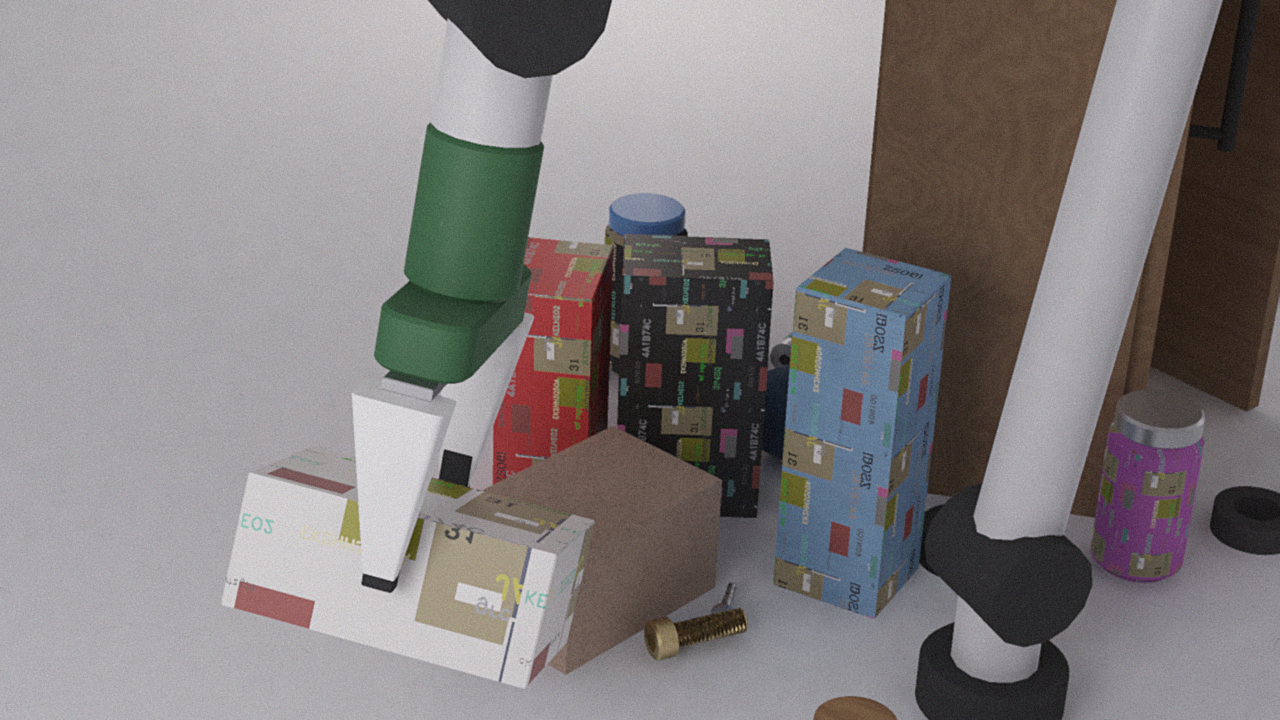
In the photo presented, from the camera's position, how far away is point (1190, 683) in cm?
133.3

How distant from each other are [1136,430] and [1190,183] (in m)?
0.306

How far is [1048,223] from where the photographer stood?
1.411 m

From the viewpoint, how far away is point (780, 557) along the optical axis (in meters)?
1.399

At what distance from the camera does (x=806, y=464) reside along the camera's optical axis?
136.0 cm

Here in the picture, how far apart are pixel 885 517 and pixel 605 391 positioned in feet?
0.802

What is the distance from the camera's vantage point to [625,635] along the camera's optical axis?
134.8cm

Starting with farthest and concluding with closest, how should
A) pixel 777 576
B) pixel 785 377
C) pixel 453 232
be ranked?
pixel 785 377 > pixel 777 576 > pixel 453 232

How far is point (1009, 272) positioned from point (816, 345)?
0.592 feet

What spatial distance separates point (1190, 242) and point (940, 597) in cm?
39.3

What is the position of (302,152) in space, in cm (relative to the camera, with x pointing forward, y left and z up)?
(201.6, 30.9, 19.0)

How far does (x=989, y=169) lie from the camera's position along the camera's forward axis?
1403mm

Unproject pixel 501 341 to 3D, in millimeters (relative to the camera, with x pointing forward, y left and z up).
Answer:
(1045, 66, 9)

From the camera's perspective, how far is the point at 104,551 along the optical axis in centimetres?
141.8

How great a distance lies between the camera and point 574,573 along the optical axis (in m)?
1.092

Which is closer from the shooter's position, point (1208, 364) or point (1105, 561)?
point (1105, 561)

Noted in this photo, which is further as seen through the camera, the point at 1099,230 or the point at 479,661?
the point at 1099,230
